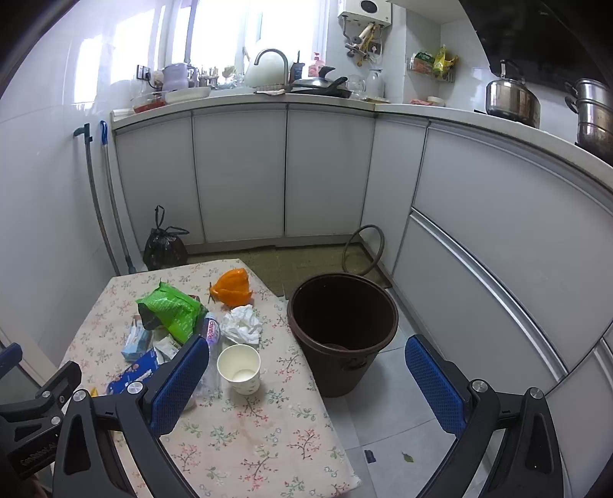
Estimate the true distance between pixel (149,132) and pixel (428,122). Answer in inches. 42.5 in.
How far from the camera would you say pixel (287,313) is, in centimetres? 51.6 cm.
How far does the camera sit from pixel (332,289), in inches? 25.6 in.
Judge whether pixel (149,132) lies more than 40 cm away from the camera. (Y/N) Y.
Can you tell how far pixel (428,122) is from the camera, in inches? 23.0 in.
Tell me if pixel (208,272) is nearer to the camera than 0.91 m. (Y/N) Y.
